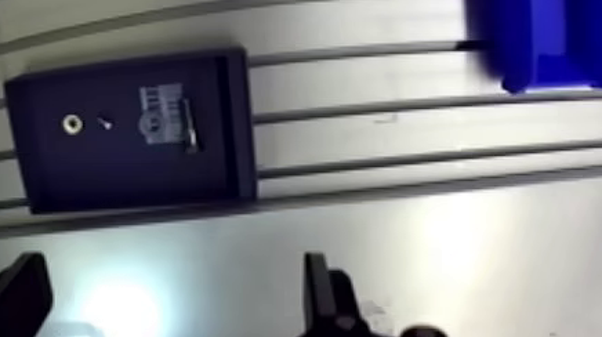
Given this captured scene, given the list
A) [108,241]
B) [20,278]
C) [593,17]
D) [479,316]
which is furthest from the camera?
[479,316]

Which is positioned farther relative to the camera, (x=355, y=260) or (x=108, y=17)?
(x=355, y=260)

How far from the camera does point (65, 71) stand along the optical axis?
39.6 centimetres

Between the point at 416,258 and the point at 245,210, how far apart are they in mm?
168

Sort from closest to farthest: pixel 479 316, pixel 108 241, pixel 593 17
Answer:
1. pixel 593 17
2. pixel 108 241
3. pixel 479 316

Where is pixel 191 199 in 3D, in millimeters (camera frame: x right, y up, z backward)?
(-96, -27, -457)

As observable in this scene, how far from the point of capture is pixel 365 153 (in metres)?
0.466

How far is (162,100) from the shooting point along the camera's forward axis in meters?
0.433

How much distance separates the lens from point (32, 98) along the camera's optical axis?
42.4cm

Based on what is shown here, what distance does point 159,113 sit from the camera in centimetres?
43.6

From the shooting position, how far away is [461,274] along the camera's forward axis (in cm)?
50.0

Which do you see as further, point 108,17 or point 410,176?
point 410,176

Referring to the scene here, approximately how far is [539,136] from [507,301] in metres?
0.176

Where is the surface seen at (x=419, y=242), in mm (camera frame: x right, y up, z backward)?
(111, -68, -486)

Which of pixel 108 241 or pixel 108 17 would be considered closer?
pixel 108 17

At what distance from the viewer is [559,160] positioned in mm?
478

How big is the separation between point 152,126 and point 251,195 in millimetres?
104

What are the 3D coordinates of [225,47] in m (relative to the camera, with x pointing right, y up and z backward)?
(-0.061, 0.100, -0.428)

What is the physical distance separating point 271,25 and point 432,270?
273 millimetres

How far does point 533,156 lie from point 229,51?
0.978ft

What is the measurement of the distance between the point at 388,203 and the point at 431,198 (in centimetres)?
4.0

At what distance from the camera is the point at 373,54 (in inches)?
17.31

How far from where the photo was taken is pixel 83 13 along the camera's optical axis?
0.409 m
